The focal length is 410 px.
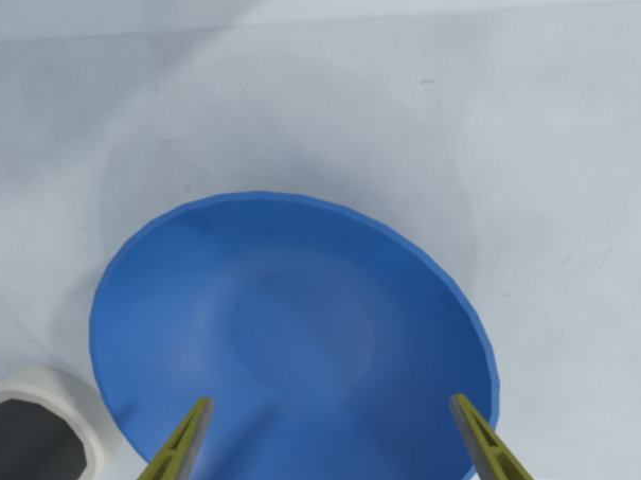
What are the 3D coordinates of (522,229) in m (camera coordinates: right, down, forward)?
(0.089, -0.005, 0.181)

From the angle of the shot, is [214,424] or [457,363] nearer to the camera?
[457,363]

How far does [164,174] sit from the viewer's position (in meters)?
0.203

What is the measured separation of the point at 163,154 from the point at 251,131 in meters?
0.047

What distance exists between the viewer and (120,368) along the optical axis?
0.670 ft

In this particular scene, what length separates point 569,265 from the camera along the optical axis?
0.601 ft

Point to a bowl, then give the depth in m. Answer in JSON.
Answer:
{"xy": [290, 347], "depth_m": 0.222}

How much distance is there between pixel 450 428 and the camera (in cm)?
18.8

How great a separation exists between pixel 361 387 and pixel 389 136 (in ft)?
0.432

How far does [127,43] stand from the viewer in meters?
0.184

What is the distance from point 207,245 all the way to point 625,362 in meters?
0.204

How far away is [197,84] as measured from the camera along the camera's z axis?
18.5cm

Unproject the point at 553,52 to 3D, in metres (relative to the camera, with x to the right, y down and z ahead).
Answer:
(0.089, -0.071, 0.155)

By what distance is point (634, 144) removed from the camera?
6.36 inches

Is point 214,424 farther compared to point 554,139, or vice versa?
point 214,424

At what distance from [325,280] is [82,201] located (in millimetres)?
135

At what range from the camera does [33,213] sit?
8.90 inches
